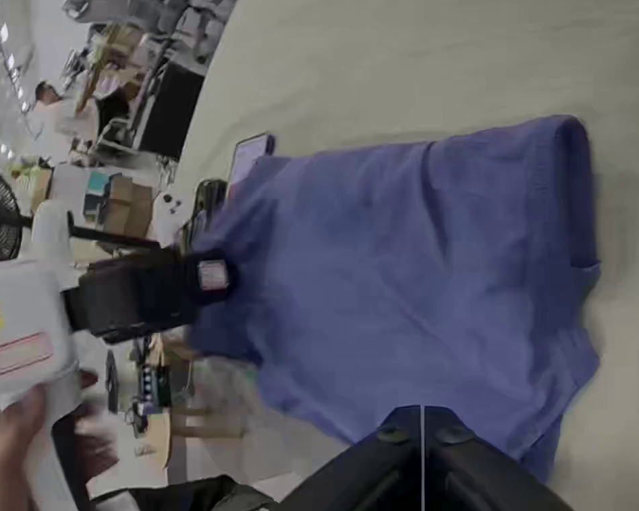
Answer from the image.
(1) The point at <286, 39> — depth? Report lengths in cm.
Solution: Around 44.4 cm.
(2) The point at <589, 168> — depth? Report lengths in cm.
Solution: Around 15.1 cm.
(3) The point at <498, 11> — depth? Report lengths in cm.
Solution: Around 21.1 cm.
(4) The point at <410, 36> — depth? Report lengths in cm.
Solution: Around 27.4 cm.
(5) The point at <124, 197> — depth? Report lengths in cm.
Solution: Around 255.4 cm.
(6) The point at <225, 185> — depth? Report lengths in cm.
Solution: Around 48.1 cm.
